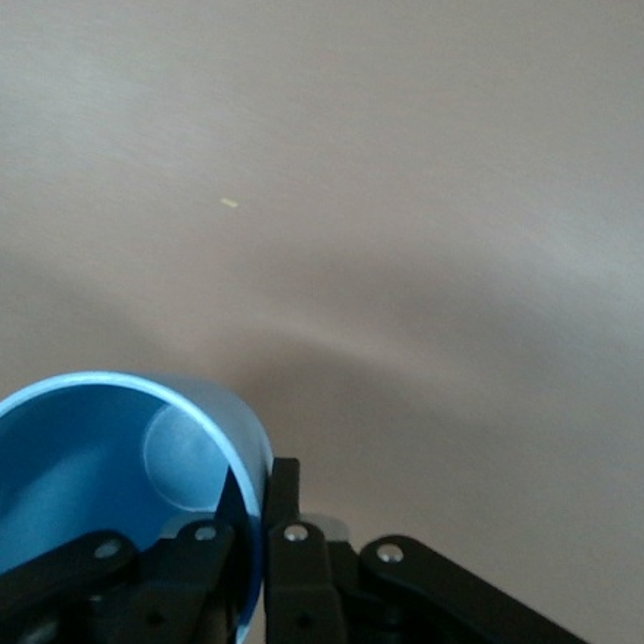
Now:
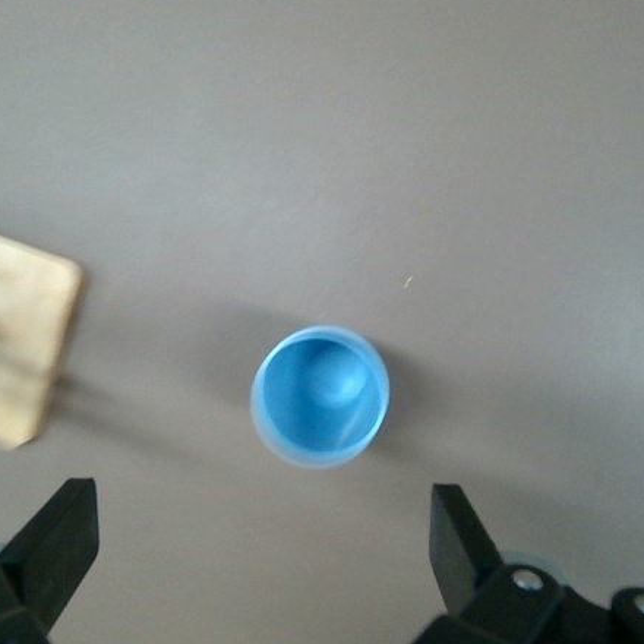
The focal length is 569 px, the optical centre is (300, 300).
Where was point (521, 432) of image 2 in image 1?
[390, 428]
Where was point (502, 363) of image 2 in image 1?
[366, 330]
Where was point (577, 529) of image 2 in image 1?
[458, 551]
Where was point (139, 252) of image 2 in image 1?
out of view
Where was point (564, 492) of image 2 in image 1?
[443, 506]
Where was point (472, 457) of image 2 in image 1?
[319, 464]
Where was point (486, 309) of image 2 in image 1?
[344, 248]
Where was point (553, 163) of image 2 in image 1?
[456, 12]
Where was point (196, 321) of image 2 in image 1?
out of view
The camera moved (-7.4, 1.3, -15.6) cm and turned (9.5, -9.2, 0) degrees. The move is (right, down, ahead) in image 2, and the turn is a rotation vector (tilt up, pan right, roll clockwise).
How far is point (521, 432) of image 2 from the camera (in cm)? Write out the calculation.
In image 1: (390, 428)
Lens distortion: small
Without the rotation = (390, 428) rotated by (-9.5, 9.2, 0) degrees = (495, 540)
Parallax in y = 540 - 432 = 108 px
Pixels from centre = 540 - 300 = 240 px
Depth = (focal length * move down - pixels from centre * move ahead) / parallax = (569 * 1.3 - 240 * (-15.6)) / 108 = (739.7 - (-3744)) / 108 = 4483.7 / 108 = 41.5 cm
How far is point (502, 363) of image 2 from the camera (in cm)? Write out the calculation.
In image 1: (366, 330)
Lens distortion: small
Without the rotation = (366, 330) rotated by (-9.5, 9.2, 0) degrees = (464, 429)
Parallax in y = 429 - 363 = 66 px
Pixels from centre = 429 - 300 = 129 px
Depth = (focal length * move down - pixels from centre * move ahead) / parallax = (569 * 1.3 - 129 * (-15.6)) / 66 = (739.7 - (-2012.4)) / 66 = 2752.1 / 66 = 41.7 cm
